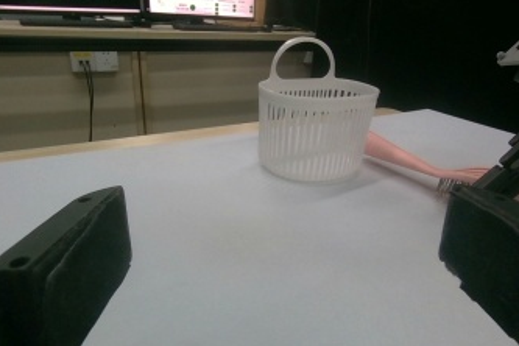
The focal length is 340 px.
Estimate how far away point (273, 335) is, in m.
0.193
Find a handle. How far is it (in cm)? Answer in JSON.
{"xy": [298, 41], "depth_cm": 37.9}
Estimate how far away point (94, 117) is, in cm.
138.5
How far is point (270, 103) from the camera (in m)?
0.341
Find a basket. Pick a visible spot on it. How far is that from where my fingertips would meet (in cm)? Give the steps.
Where the fingertips would meet: at (280, 200), depth: about 11.4 cm
Basket: at (315, 111), depth: about 32.5 cm
Forward = object depth - fingertip depth = 32.5 - 11.4 = 21.1 cm
Right of the fingertips: about 5.2 cm
Down from the fingertips: about -7.1 cm
Straight-line distance = sqrt(forward^2 + right^2 + down^2) = sqrt(21.1^2 + 5.2^2 + (-7.1)^2) = 22.9 cm
